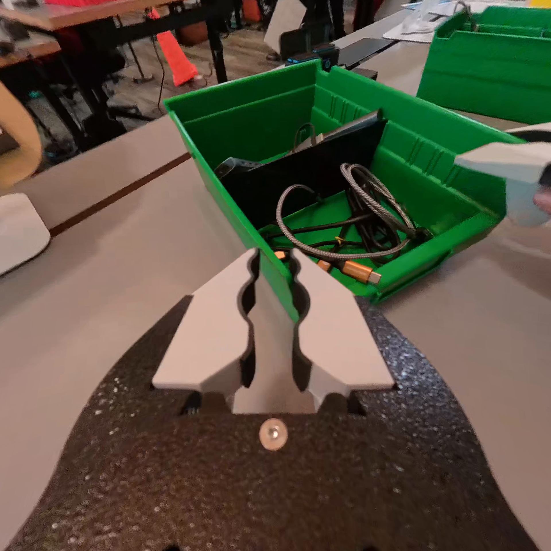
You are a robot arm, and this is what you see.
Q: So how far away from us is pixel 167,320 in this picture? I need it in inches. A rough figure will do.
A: 3
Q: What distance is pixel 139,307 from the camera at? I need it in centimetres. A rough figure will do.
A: 23
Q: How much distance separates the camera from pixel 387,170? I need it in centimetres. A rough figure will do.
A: 28
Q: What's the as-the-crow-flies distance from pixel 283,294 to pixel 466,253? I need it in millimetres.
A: 210
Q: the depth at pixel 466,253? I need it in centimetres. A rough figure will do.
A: 24
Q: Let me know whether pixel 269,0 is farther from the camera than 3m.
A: yes
